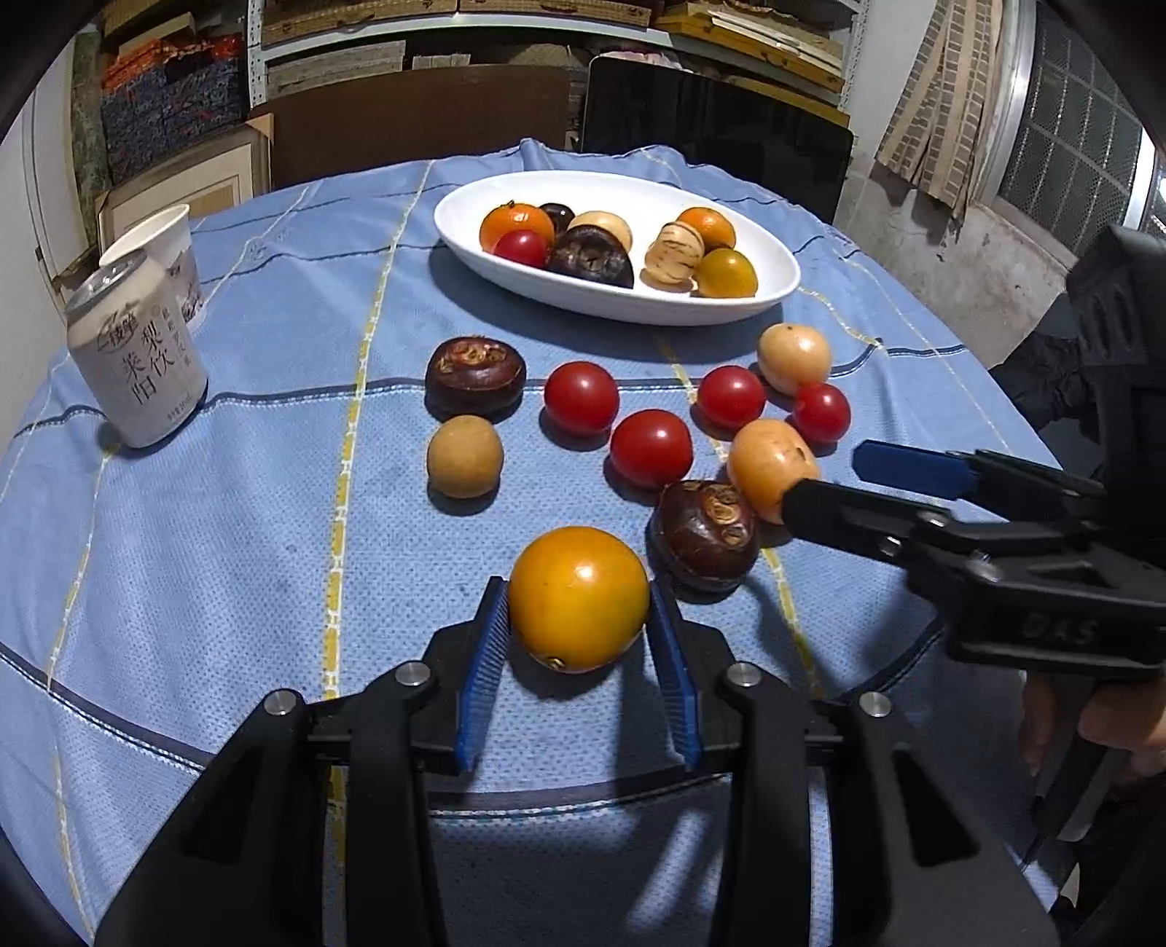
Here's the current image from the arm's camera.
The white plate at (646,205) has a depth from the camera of 35.3 cm.
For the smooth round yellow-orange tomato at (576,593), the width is 3.6 cm.
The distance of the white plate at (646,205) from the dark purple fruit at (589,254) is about 20.6 cm.
